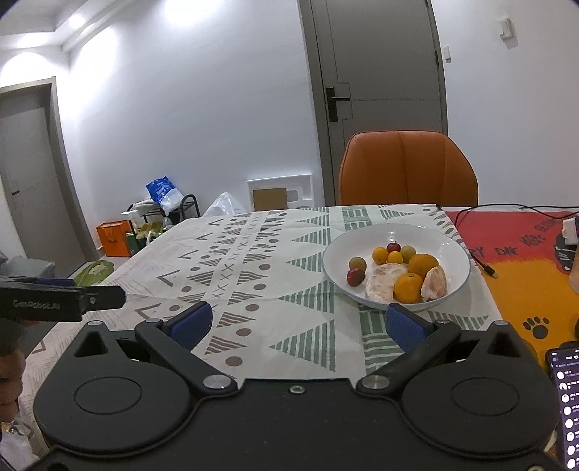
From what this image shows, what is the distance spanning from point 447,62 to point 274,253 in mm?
1687

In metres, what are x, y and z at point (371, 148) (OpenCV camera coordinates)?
(0.240, -0.292, 0.816)

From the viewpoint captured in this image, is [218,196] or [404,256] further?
[218,196]

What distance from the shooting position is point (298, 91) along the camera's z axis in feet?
5.21

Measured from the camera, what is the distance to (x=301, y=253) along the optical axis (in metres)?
0.46

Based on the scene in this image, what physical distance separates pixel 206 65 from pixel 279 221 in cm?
164.7

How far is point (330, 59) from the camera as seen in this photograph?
1.46 meters

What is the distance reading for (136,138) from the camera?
73.76 inches

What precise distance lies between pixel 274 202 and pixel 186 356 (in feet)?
6.11

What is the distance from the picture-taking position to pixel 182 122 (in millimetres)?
1778

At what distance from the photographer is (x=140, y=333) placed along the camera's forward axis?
0.07 meters

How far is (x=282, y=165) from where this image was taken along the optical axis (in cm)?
183.2

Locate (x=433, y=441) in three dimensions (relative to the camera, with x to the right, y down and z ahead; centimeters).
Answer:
(2.5, 3.8, 3.5)

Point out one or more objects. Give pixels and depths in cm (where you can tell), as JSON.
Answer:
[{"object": "black cable", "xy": [490, 271]}, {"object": "white bowl", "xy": [445, 239], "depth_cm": 37.4}, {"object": "phone", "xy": [565, 399]}]

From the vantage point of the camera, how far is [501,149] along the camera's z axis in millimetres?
918

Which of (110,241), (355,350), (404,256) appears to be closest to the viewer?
(355,350)

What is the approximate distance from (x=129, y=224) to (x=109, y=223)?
326 millimetres

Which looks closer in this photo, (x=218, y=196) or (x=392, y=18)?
(x=392, y=18)
